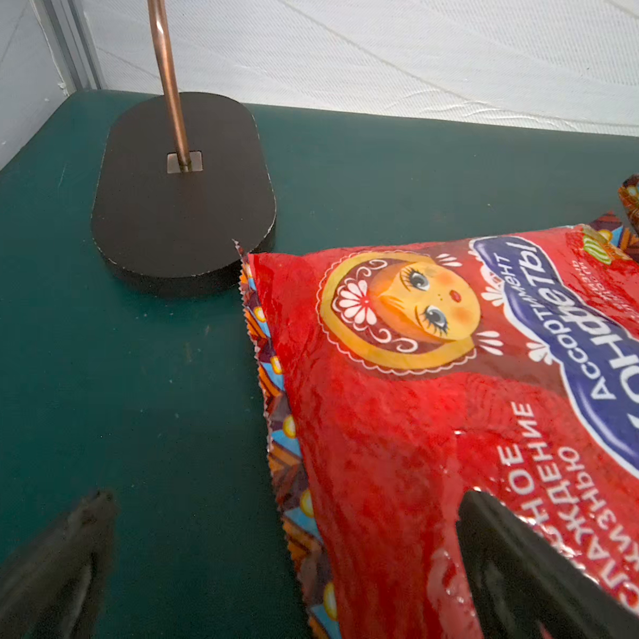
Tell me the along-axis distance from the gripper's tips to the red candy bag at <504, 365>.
4.8 centimetres
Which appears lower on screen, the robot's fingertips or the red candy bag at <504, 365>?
the robot's fingertips
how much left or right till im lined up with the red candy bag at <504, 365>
8.1 centimetres to the right
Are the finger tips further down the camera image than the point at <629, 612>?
no
